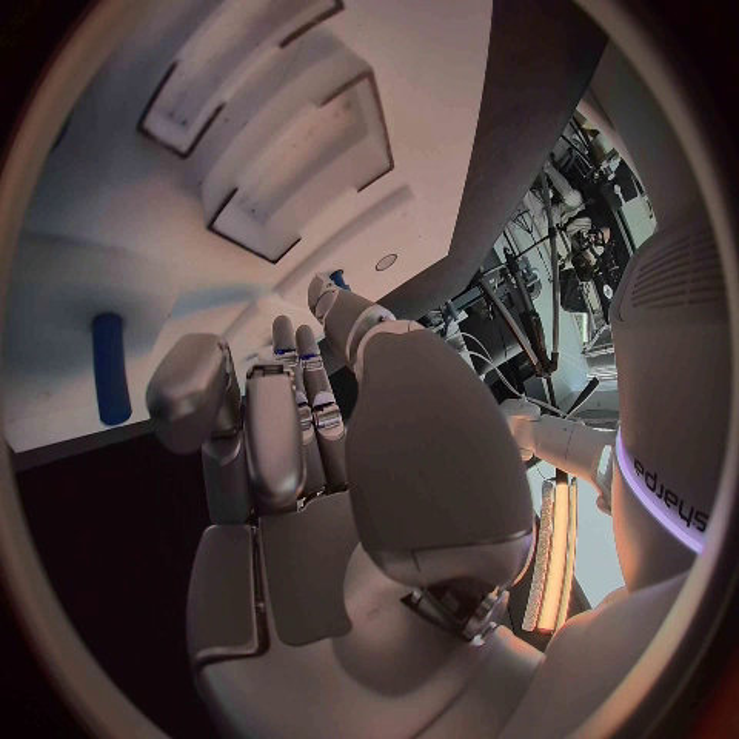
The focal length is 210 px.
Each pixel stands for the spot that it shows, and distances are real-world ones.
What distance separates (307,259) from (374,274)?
8.4 cm

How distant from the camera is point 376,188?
0.105 metres

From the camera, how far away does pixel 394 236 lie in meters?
0.153

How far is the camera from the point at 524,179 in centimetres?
15.3

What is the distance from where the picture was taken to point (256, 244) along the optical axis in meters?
0.075

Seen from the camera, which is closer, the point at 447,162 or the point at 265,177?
the point at 265,177

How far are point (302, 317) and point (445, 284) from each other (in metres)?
0.340

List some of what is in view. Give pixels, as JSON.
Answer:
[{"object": "board", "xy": [93, 216]}, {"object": "blue peg", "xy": [110, 368]}]

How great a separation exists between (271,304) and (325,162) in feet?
0.372

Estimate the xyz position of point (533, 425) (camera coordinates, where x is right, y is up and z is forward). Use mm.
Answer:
(395, -107, 381)

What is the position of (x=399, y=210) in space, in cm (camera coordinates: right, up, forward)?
(2.4, 8.5, 12.3)

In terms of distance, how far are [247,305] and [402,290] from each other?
9.28 inches

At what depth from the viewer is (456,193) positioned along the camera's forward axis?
0.461 feet

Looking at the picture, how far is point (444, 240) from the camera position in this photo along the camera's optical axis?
0.709 feet

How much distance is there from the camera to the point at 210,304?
112mm

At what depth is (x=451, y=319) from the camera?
1.280 metres

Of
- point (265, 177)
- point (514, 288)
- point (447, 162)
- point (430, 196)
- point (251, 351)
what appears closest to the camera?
point (265, 177)
